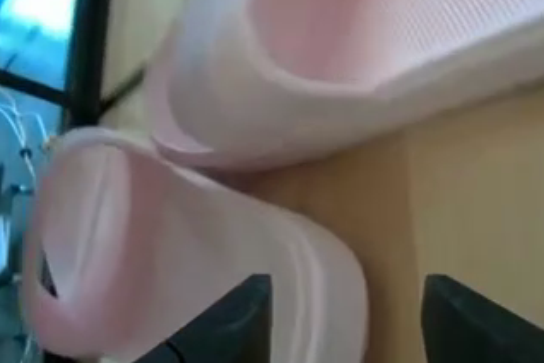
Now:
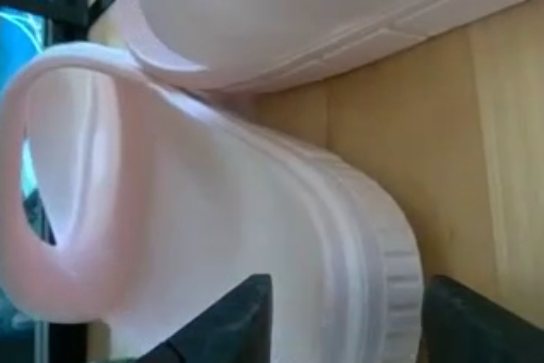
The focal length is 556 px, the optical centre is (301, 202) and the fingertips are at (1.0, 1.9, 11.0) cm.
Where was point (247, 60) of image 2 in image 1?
[248, 146]
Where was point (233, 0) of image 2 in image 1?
[243, 104]
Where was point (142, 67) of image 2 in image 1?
[159, 149]
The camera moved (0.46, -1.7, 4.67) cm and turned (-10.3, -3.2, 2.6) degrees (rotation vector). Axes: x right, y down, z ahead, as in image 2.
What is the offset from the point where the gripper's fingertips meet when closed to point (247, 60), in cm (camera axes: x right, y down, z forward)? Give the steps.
Match in image 1: (248, 146)
Lens distortion: small
Without the rotation = (248, 146) rotated by (10.3, 3.2, -2.6) degrees = (273, 44)
Shift in x = 273 - 247 = 26 px
Pixels from centre = 273 - 301 = -28 px
Depth = (focal length × move right - pixels from centre × move ahead) / shift = (556 × 0.46 - (-28) × 4.67) / 26 = (255.76 - (-130.76)) / 26 = 386.52 / 26 = 14.9 cm
Right of the camera = (x - centre x) × depth / focal length = (247 - 301) × 14.9 / 556 = -1.4 cm
Down from the camera = (y - centre y) × depth / focal length = (60 - 202) × 14.9 / 556 = -3.8 cm
From the fingertips = (right, down, depth) - fingertips = (-1.4, -3.8, 14.9) - (1.0, 1.9, 11.0) = (-2.4, -5.7, 3.9) cm
Between the fingers? no
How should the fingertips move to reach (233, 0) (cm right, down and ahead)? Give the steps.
Match in image 1: (243, 104)
Lens distortion: small
Without the rotation = (243, 104) rotated by (10.3, 3.2, -2.6) degrees = (265, -1)
Shift in x = 265 - 233 = 32 px
Pixels from centre = 265 - 301 = -36 px
Depth = (focal length × move right - pixels from centre × move ahead) / shift = (556 × 0.46 - (-36) × 4.67) / 32 = (255.76 - (-168.12)) / 32 = 423.88 / 32 = 13.2 cm
Right of the camera = (x - centre x) × depth / focal length = (233 - 301) × 13.2 / 556 = -1.6 cm
Down from the camera = (y - centre y) × depth / focal length = (0 - 202) × 13.2 / 556 = -4.8 cm
From the fingertips = (right, down, depth) - fingertips = (-1.6, -4.8, 13.2) - (1.0, 1.9, 11.0) = (-2.6, -6.7, 2.2) cm
Between the fingers? no
